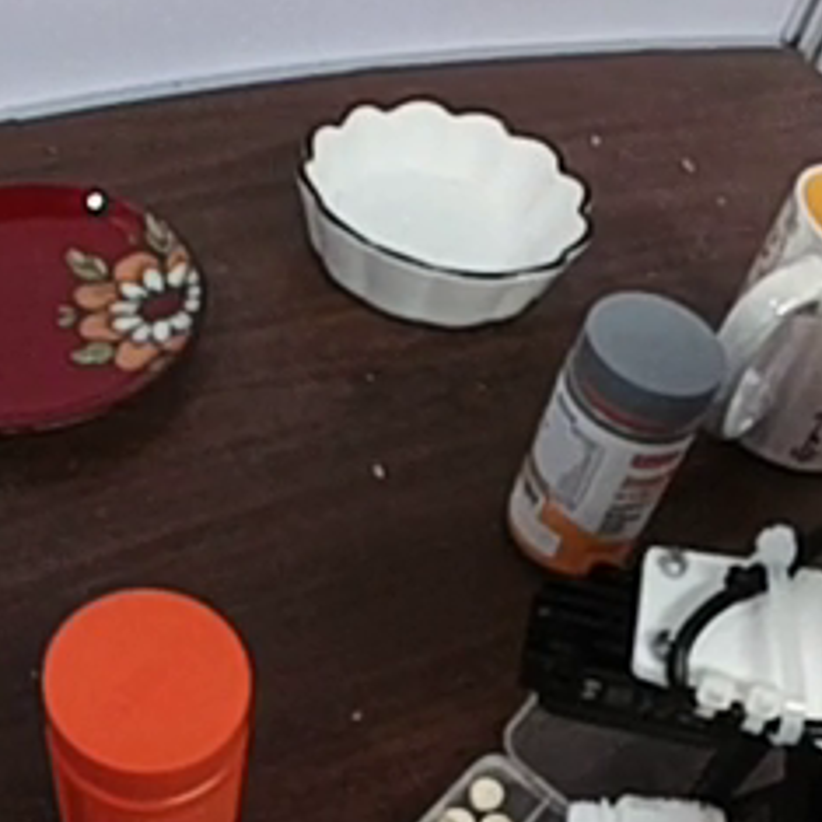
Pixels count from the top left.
[request] Please work out how wide the grey-topped bottle at 606,428 is. Answer in cm.
[reply] 5.1 cm.
